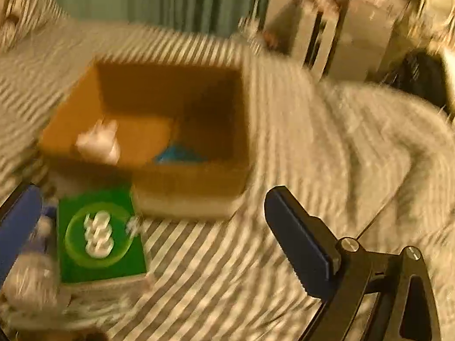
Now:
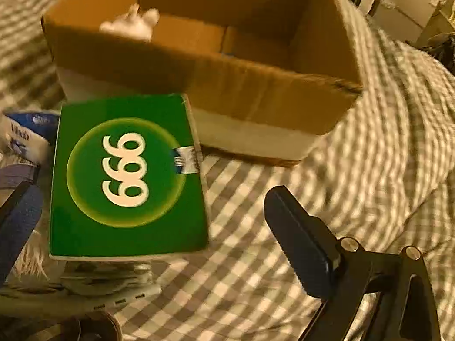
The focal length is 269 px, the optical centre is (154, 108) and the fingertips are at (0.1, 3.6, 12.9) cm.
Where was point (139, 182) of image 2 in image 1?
[107, 241]
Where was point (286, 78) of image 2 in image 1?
[190, 174]
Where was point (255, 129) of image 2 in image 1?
[185, 202]
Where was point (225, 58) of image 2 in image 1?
[149, 166]
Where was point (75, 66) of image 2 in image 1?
[61, 170]
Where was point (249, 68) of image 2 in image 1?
[164, 173]
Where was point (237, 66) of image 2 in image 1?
[157, 172]
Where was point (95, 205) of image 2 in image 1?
[83, 256]
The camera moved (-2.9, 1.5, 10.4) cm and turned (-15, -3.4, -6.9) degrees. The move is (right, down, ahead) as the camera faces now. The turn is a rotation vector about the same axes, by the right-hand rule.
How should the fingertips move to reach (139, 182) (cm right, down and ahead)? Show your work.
Same point in image 1: (107, 241)
Lens distortion: too large to triangulate
Estimated depth ≈ 12.6 cm
Right of the camera = (x − centre x) × depth / focal length = (139 − 154) × 12.6 / 269 = -0.7 cm
Down from the camera = (y − centre y) × depth / focal length = (182 − 108) × 12.6 / 269 = 3.5 cm
From the fingertips = (right, down, depth) − fingertips = (-0.7, 3.5, 12.6) − (0.1, 3.6, 12.9) = (-0.8, -0.1, -0.3) cm
Between the fingers? yes
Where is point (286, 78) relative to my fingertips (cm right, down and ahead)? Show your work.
Same point in image 1: (190, 174)
Lens distortion: too large to triangulate
Estimated depth ≈ 13.5 cm
Right of the camera ≈ 7.2 cm
Down from the camera ≈ -1.6 cm
From the fingertips = (right, down, depth) − fingertips = (7.2, -1.6, 13.5) − (0.1, 3.6, 12.9) = (7.1, -5.2, 0.6) cm
Between the fingers? no
